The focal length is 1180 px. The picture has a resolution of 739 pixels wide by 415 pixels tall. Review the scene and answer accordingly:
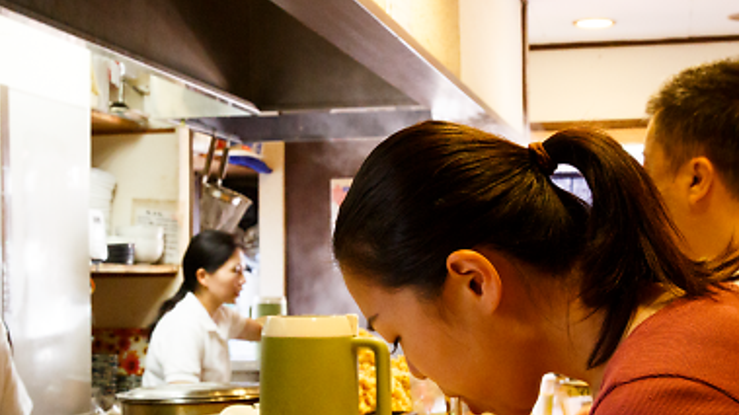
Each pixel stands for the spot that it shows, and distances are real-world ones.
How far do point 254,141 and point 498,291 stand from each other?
2848mm

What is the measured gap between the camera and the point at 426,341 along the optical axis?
47.3 inches

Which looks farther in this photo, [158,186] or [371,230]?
[158,186]

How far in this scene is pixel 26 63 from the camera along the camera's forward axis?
5120 millimetres

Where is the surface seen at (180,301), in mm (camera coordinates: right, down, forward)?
(-852, 421, 5265)

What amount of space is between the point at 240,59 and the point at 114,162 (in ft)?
9.13

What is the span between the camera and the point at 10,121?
4.26 meters

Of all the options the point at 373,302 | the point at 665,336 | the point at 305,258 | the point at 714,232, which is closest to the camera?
the point at 665,336

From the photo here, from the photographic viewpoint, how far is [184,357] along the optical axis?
5.00 metres

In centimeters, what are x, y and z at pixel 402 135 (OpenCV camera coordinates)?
(3, -7, 117)

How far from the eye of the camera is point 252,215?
780 cm

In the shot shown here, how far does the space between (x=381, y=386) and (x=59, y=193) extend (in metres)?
2.88

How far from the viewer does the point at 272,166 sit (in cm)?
734

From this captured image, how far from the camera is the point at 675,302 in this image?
3.52 feet

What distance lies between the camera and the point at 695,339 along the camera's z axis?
99 cm

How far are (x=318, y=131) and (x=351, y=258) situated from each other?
2608 mm

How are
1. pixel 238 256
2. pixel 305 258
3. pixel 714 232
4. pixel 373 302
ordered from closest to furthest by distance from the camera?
pixel 373 302, pixel 714 232, pixel 238 256, pixel 305 258

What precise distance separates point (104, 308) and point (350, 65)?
3.15 metres

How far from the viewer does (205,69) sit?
283cm

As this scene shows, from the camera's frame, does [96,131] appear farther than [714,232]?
Yes

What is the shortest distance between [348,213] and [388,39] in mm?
1472

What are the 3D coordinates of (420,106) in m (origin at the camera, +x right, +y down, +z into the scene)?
(0.15, -0.31, 3.62)

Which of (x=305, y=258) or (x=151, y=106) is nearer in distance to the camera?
(x=151, y=106)
